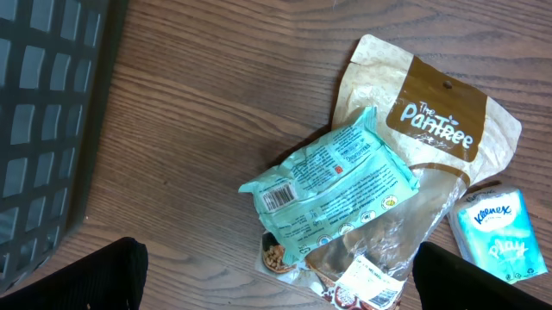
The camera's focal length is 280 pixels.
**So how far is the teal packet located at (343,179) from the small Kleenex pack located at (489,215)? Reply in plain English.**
I get 0.122 metres.

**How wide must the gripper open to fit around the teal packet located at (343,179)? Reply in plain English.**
Close to 0.074 metres.

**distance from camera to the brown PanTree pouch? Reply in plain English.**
Close to 0.205 metres.

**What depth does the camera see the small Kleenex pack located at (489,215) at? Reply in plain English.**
It's 0.221 metres away.

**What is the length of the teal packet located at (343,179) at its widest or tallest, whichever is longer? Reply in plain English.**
It's 0.114 metres long.

